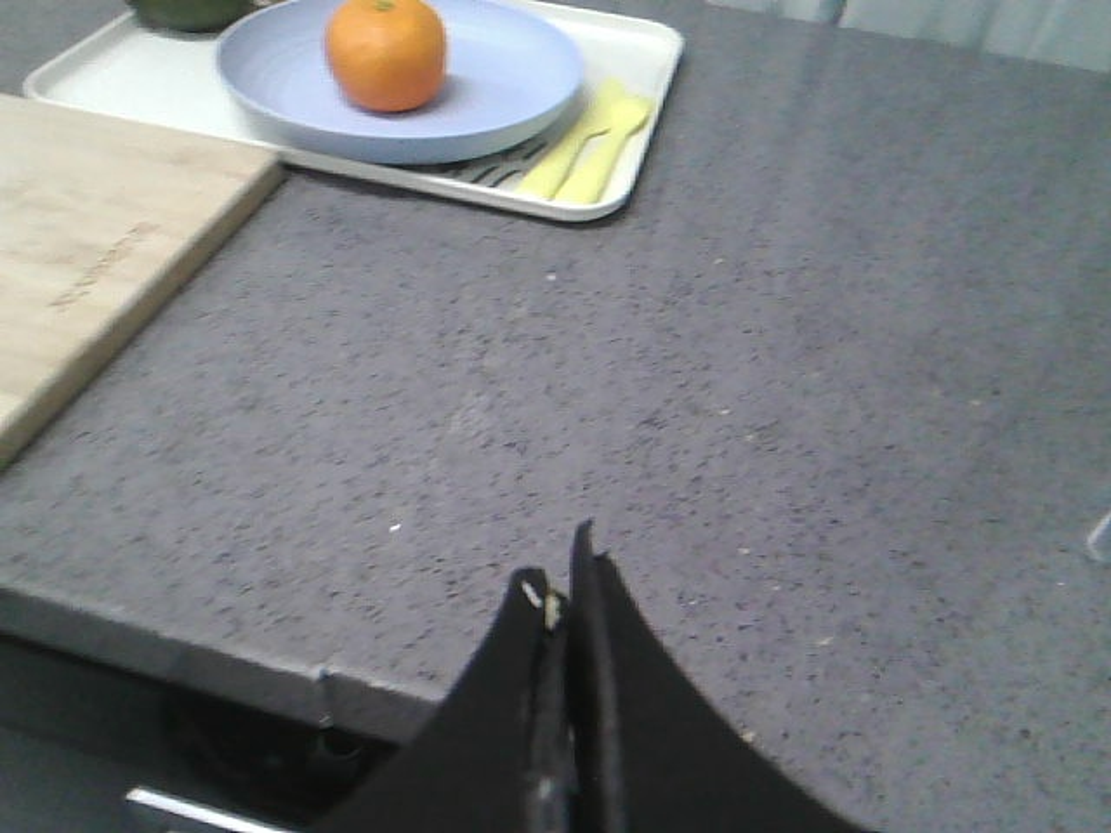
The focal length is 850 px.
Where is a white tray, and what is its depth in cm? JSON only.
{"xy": [132, 73], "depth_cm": 56.4}
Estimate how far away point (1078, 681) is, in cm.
30.3
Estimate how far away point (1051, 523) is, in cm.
35.2
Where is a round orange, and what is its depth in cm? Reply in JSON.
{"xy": [384, 44], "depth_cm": 49.0}
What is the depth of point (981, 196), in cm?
53.0
